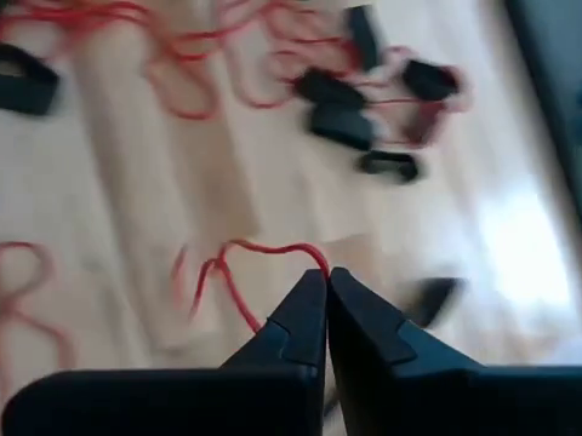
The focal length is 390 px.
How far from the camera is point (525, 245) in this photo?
356 mm

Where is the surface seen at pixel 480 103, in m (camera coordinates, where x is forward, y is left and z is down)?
(0.366, -0.178, -0.107)

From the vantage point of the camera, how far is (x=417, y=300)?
0.298 m

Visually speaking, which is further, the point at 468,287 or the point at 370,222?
the point at 468,287

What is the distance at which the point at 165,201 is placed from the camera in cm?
23.9

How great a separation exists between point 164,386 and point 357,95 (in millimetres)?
283

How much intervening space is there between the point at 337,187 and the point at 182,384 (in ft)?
0.857

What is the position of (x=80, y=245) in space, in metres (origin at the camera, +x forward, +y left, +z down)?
(0.217, 0.117, 0.015)

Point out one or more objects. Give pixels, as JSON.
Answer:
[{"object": "thin red rubber band", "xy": [234, 290]}]

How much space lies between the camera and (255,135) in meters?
0.271

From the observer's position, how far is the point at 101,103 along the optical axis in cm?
23.5

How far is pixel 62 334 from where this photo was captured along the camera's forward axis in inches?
8.13

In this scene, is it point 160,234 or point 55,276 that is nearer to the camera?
point 55,276

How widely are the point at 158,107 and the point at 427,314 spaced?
0.752 feet

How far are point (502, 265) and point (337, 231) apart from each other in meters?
0.164

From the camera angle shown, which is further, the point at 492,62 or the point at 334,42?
the point at 492,62

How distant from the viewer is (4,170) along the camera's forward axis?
0.687 feet

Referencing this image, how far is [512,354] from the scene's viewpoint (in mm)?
327
